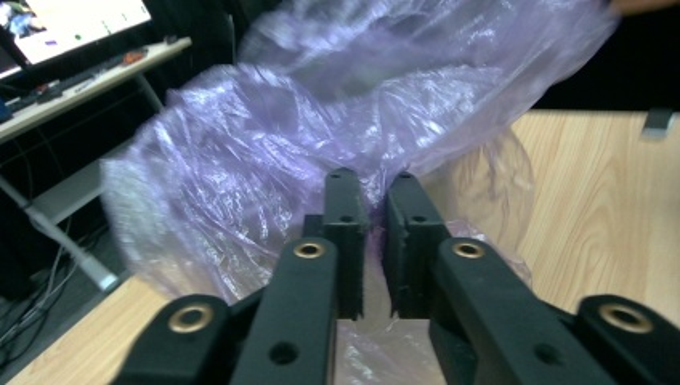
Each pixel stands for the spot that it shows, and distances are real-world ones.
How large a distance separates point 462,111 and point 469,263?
75 mm

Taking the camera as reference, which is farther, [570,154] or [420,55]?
[570,154]

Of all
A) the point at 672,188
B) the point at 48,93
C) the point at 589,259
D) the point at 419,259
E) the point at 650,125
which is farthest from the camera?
the point at 48,93

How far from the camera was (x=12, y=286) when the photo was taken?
1598mm

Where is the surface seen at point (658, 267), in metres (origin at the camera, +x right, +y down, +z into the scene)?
(0.257, 0.060, 0.279)

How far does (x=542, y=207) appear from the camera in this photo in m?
0.359

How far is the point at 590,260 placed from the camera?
11.78 inches

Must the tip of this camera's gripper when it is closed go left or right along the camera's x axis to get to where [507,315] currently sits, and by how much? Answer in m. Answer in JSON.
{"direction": "right", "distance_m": 0.018}

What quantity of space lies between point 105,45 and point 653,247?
6.913 ft

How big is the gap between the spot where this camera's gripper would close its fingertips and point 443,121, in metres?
0.044

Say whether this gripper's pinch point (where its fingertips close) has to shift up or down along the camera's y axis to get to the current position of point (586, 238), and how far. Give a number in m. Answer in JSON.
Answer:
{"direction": "down", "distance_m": 0.034}

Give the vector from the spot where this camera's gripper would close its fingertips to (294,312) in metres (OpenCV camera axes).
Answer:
(-0.017, 0.012, -0.056)

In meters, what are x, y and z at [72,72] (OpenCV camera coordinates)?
(-1.229, -0.551, 1.587)

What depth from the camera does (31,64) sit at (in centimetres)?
146.3

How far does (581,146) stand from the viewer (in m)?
0.415

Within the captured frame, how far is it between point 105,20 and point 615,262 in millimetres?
2095

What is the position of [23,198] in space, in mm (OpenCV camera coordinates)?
(-1349, 23, 1470)

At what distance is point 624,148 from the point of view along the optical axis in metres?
0.392

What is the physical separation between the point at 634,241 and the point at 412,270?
12.84 inches

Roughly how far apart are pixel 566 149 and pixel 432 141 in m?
0.387

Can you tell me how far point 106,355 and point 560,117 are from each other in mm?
624

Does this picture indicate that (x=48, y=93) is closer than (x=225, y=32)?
Yes

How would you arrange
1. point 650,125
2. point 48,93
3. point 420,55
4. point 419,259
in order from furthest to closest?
point 48,93, point 650,125, point 420,55, point 419,259

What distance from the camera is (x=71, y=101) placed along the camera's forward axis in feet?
4.193

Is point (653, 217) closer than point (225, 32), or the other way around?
point (653, 217)

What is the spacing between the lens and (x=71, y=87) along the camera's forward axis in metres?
1.381

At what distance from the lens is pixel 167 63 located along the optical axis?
201.9 cm
